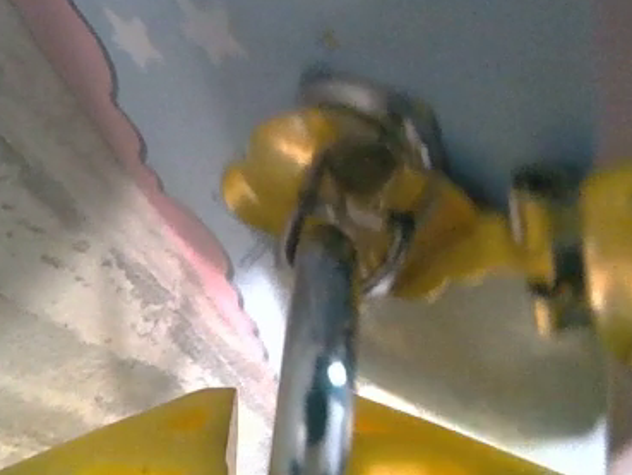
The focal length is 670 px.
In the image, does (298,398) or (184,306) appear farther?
(184,306)

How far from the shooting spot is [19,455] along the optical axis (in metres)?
0.089

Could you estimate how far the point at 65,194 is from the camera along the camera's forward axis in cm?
8.1

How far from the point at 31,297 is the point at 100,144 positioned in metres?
0.021

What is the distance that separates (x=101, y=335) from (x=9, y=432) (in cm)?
1.7

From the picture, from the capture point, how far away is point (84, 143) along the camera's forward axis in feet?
0.265

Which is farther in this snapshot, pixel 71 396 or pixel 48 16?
pixel 71 396

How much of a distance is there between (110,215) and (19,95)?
0.021 m

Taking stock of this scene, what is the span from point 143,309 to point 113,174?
0.023 metres

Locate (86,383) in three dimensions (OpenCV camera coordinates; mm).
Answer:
(-33, 21, 95)

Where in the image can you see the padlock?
(345,179)

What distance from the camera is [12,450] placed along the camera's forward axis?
8.8 centimetres

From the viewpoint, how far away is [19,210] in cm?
7.7

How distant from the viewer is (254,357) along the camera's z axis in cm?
12.4

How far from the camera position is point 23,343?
84mm

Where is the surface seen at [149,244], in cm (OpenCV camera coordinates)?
(-2.4, 0.1, 9.5)

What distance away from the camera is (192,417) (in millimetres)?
81
